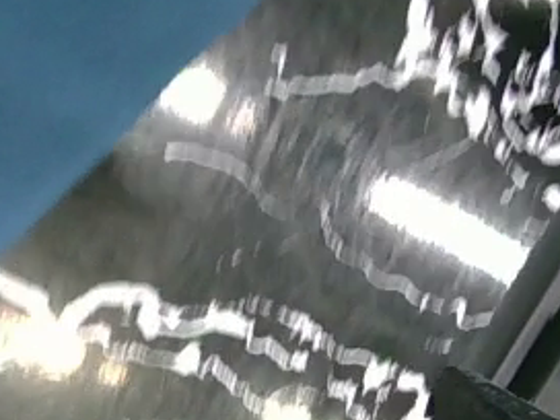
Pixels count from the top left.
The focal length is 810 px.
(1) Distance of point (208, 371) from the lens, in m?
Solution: approximately 0.233 m
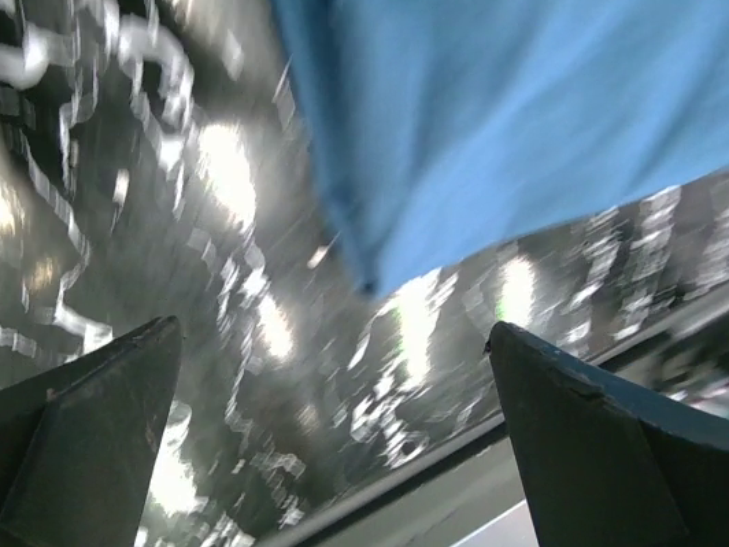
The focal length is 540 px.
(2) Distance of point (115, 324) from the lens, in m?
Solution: approximately 0.210 m
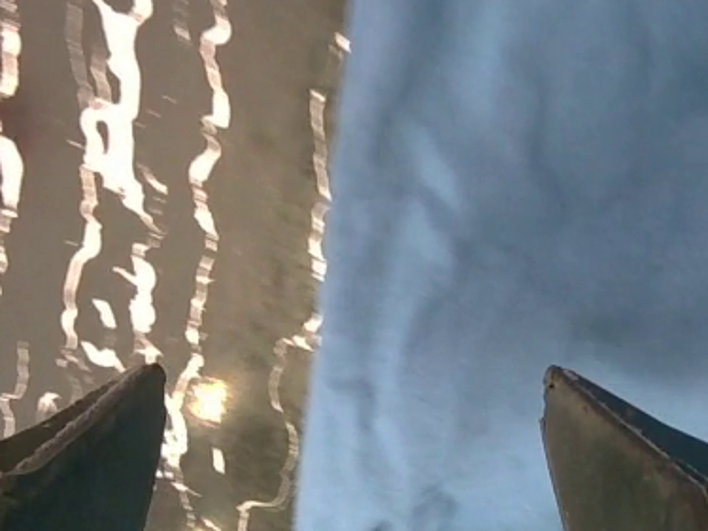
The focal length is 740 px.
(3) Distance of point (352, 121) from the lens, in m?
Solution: approximately 0.188 m
